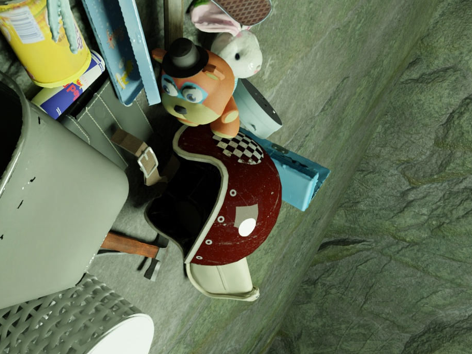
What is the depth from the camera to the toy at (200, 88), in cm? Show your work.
Edges: (189, 39), (189, 126)
Physical size parallel to the image plane ~ 11.4 cm
Size in the image = 126 - 39 = 87 px
Focal length ~ 470 px
Distance from the camera = focal length * physical size / size in the image = 470 * 11.4 / 87 = 61.6 cm
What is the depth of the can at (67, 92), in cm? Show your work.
Edges: (99, 54), (43, 110)
Physical size parallel to the image plane ~ 9.0 cm
Size in the image = sqrt((99 - 43)**2 + (110 - 54)**2) = 79 px
Distance from the camera = focal length * physical size / size in the image = 470 * 9.0 / 79 = 53.5 cm
